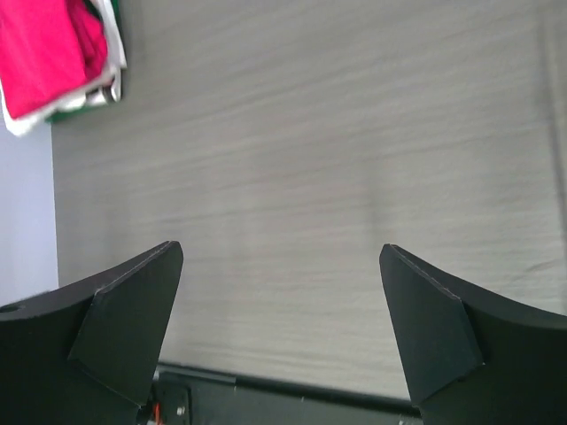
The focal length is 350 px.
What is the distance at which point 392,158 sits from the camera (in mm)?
395

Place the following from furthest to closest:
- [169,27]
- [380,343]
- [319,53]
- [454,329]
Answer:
[169,27] > [319,53] > [380,343] > [454,329]

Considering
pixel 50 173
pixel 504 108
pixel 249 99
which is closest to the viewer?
pixel 504 108

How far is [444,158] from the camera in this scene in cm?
37.0

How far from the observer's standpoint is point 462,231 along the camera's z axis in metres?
0.36

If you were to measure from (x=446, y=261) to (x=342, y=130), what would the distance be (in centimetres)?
19.1

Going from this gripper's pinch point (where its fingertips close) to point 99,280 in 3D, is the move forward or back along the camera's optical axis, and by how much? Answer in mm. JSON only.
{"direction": "back", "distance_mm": 50}

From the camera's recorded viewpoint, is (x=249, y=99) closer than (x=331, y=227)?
No

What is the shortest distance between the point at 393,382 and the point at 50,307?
402 mm

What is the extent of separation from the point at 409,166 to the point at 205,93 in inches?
12.58

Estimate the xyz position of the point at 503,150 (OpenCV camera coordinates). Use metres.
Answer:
(0.220, -0.061, 0.345)

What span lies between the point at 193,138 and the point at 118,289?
0.47 meters

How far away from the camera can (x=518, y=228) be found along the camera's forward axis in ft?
1.11

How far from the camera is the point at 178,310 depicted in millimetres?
545

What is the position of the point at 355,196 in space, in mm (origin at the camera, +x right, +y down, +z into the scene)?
(85, -19, 415)

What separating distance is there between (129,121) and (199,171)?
0.18m

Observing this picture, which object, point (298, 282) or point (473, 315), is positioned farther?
point (298, 282)

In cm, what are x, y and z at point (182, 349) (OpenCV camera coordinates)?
(-16.1, 21.6, 54.2)

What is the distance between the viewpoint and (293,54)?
454mm

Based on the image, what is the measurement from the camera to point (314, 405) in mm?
438

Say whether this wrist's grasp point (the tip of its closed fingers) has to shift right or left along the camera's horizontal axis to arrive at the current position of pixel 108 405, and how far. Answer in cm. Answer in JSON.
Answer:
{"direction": "left", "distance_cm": 4.4}

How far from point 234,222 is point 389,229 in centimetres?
21.6

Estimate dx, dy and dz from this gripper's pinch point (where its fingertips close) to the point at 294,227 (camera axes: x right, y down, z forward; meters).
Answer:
(0.015, 0.002, 0.302)

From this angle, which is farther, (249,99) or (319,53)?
(249,99)

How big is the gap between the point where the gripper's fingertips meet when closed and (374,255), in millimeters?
278

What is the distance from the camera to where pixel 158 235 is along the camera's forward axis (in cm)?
56.5

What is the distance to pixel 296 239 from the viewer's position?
1.478ft
